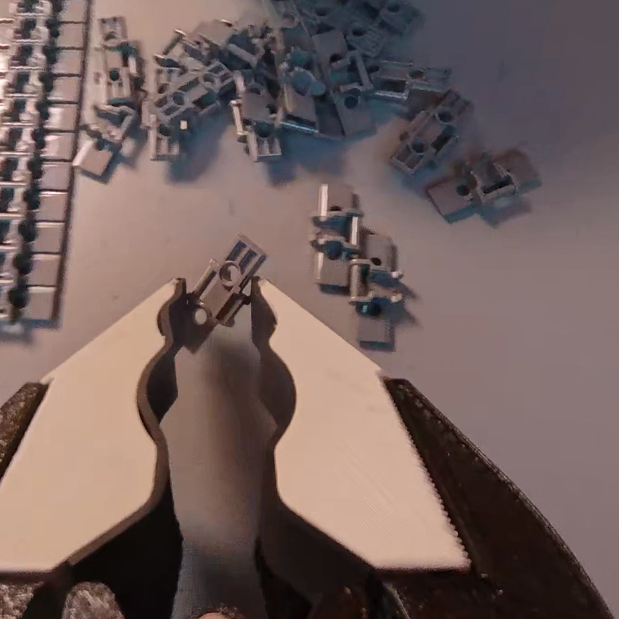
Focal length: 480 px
Is the distance from the camera to the spot at pixel (205, 301) greater than the distance to the spot at pixel (363, 565)?
Yep

Is the distance from the camera to the spot at pixel (15, 293) greater than the distance to the spot at pixel (326, 618)?
Yep

Is the distance from the camera to the spot at pixel (222, 16) greater than the distance to the spot at pixel (467, 402)?
Yep

Is the spot at pixel (314, 106) in excess of 0.1 m from the lens?
Yep

Give me the direct distance from the spot at pixel (15, 293) to the spot at pixel (222, 16). (Unit: m)
0.135 m

